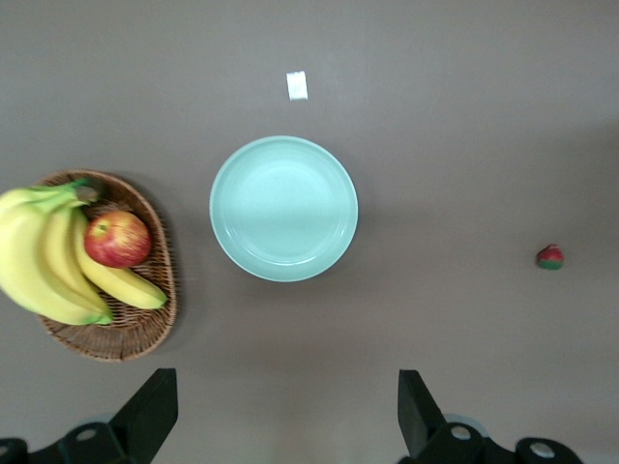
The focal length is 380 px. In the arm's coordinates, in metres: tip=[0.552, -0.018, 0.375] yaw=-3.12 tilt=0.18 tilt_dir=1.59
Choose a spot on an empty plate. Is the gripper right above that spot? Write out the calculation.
Empty plate: pixel (284, 208)
Going straight down, the gripper lands at: (304, 210)
Gap right in the image: about -0.028 m
Gap up in the image: about 0.004 m
Image right, in the arm's axes = (cos(yaw), sin(yaw)) = (cos(-3.12), sin(-3.12)) = (-1.000, -0.022)
Image up, in the arm's axes = (-sin(yaw), cos(yaw)) = (0.022, -1.000)
Move = gap right * image right + gap up * image up = -0.028 * (-1.000, -0.022) + 0.004 * (0.022, -1.000) = (0.028, -0.003) m
New position = tip + move = (0.552, -0.018) + (0.028, -0.003) = (0.580, -0.021) m
Length of the move = sqrt(0.028^2 + (-0.003)^2) = 0.028 m
Lined up (within 0.02 m)? 0.028 >= 0.02, so no
